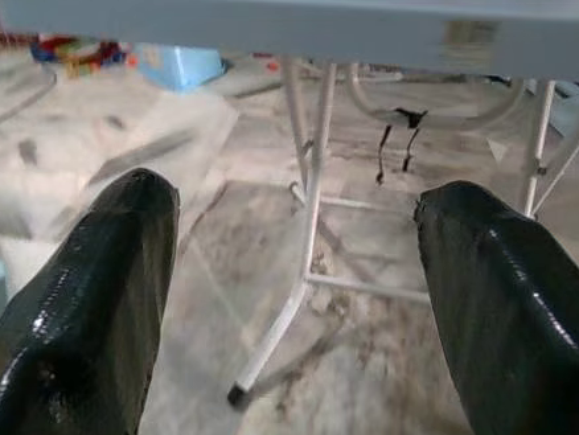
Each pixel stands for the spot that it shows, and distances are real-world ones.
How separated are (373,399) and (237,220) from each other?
0.53m

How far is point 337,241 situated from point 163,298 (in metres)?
1.14

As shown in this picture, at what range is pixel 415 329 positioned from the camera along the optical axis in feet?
3.42

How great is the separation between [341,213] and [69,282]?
1237 mm

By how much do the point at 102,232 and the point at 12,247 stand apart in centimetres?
131.8

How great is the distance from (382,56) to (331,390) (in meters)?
0.71

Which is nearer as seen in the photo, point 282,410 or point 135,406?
point 135,406

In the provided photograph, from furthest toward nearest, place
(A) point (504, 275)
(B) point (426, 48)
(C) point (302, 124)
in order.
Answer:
(C) point (302, 124), (B) point (426, 48), (A) point (504, 275)

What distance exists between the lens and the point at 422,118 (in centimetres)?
85.6

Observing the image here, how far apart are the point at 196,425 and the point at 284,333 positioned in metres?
0.23

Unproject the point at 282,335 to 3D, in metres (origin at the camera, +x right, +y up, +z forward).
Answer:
(-0.016, -0.222, 1.035)

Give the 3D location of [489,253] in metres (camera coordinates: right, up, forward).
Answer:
(0.027, -0.005, 0.076)

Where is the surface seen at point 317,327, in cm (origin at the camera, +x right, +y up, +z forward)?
(5.2, -20.9, 105.1)

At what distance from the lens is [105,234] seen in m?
0.07

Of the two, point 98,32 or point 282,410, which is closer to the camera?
point 98,32

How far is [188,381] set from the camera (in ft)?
3.17

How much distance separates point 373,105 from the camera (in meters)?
0.87

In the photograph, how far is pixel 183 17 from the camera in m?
0.40

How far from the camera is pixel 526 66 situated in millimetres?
365

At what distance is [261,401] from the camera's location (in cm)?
94.1

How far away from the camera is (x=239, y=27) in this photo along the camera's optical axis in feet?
1.29

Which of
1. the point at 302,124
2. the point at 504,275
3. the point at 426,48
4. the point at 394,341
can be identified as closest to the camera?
the point at 504,275

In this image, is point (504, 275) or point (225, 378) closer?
point (504, 275)
